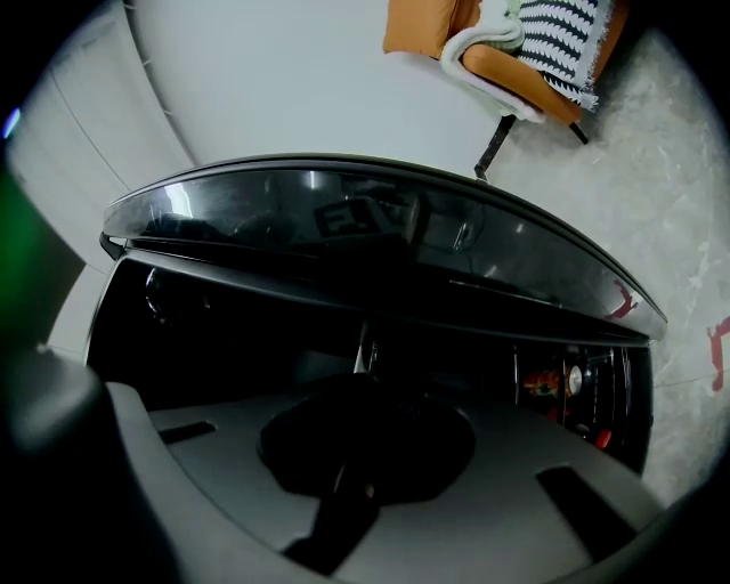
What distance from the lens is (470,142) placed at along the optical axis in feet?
2.71

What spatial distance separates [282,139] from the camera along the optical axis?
0.98 m

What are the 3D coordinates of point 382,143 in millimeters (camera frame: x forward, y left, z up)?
(969, -99, 1001)

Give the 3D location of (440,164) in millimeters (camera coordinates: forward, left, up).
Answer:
(1028, -521, 899)

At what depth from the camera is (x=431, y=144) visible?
0.91 metres

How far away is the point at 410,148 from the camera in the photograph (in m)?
0.97

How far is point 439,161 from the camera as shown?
39.69 inches

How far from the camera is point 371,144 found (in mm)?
986

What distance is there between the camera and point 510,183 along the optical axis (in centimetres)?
72.9

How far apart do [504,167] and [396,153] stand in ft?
2.37

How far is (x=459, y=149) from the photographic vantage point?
0.90 meters

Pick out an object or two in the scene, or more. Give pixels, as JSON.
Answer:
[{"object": "orange chair", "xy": [416, 27]}]
